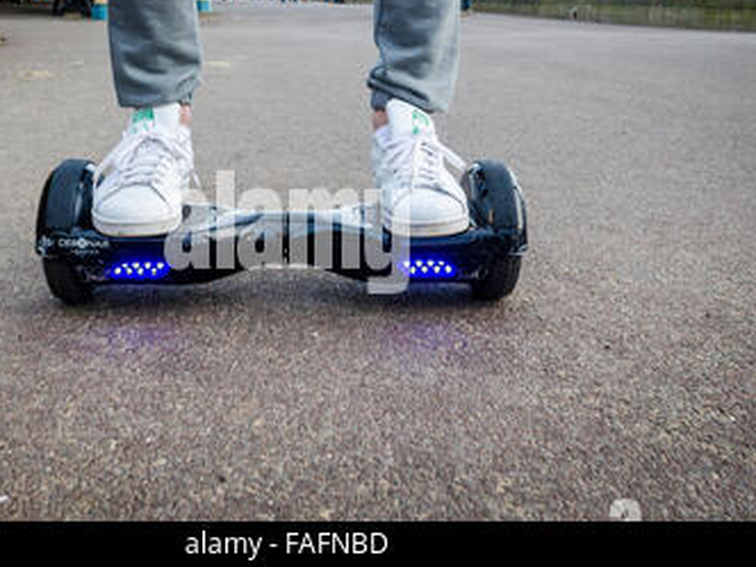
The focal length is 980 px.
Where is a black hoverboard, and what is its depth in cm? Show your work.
Position in the image: (283, 242)
Edge pixels: (37, 242), (524, 242)
Size in the image = 524 − 37 = 487 px
Real size ≈ 58.1 cm
Depth = focal length × real size / size in the image = 980 × 58.1 / 487 = 116.9 cm
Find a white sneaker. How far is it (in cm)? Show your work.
Position in the image: (417, 176)
Edge pixels: (392, 101), (436, 235)
Size in the image = √((436 − 392)² + (235 − 101)²) = 141 px
Real size ≈ 17.6 cm
Depth = focal length × real size / size in the image = 980 × 17.6 / 141 = 122.3 cm
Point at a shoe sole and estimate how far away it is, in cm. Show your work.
Position in the image: (135, 228)
Edge pixels: (96, 228), (178, 226)
Size in the image = √((178 − 96)² + (228 − 226)²) = 82 px
Real size ≈ 9.7 cm
Depth = focal length × real size / size in the image = 980 × 9.7 / 82 = 115.9 cm
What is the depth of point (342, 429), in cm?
95.7
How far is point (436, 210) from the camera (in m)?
1.165
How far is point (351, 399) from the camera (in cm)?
100.6
